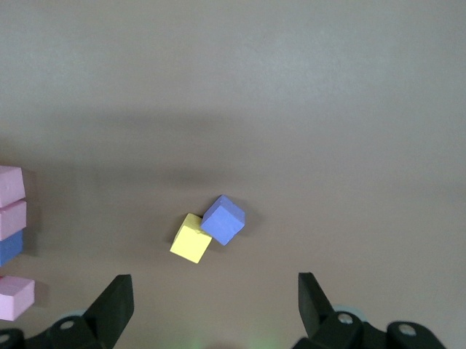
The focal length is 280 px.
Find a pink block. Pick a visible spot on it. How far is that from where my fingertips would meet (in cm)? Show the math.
Where the fingertips would meet: at (216, 278), depth: about 16.4 cm
Pink block: at (17, 290), depth: about 59.1 cm
Forward = object depth - fingertip depth = 59.1 - 16.4 = 42.7 cm
Right of the fingertips: about -44.9 cm
Down from the fingertips: about 18.3 cm
Distance = sqrt(forward^2 + right^2 + down^2) = sqrt(42.7^2 + (-44.9)^2 + 18.3^2) = 64.6 cm
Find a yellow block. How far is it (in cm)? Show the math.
Location: (191, 241)
Edge pixels: (183, 257), (200, 225)
Size in pixels = sqrt((200 - 183)^2 + (257 - 225)^2) = 36 px
Physical size: about 6.8 cm
Depth = focal length * physical size / size in pixels = 280 * 6.8 / 36 = 52.9 cm
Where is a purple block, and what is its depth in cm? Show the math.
Location: (223, 219)
Edge pixels: (210, 235), (236, 205)
Size in pixels = sqrt((236 - 210)^2 + (235 - 205)^2) = 40 px
Physical size: about 7.5 cm
Depth = focal length * physical size / size in pixels = 280 * 7.5 / 40 = 52.5 cm
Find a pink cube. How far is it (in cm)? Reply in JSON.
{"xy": [13, 214], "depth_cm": 54.7}
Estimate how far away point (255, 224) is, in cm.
57.5
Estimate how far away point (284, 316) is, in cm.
63.8
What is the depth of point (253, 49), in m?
0.48
